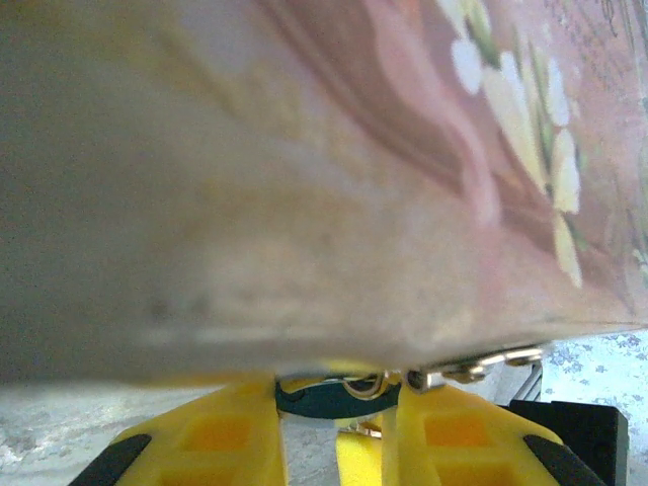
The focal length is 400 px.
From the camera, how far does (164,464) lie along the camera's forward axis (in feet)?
0.184

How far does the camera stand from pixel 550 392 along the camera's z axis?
0.641 m

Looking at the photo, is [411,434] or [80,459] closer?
[411,434]

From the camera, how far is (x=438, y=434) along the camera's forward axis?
69 mm

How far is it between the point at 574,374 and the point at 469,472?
0.684 m

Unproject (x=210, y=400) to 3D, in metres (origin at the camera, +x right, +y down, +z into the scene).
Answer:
(-0.022, 0.029, 0.074)

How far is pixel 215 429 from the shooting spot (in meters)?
0.070

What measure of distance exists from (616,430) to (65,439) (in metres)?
0.186

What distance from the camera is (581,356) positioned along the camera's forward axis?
23.73 inches

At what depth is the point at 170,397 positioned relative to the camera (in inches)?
5.99

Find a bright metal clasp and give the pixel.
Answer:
(486,362)

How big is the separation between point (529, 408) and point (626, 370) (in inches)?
21.32

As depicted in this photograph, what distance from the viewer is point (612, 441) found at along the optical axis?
13.5cm

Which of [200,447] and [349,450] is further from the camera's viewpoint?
[349,450]

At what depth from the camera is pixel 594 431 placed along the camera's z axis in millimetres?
136

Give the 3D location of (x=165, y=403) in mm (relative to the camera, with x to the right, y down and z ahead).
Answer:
(-63, 61, 151)

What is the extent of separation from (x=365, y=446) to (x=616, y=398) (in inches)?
25.54

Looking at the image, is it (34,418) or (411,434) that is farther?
(34,418)
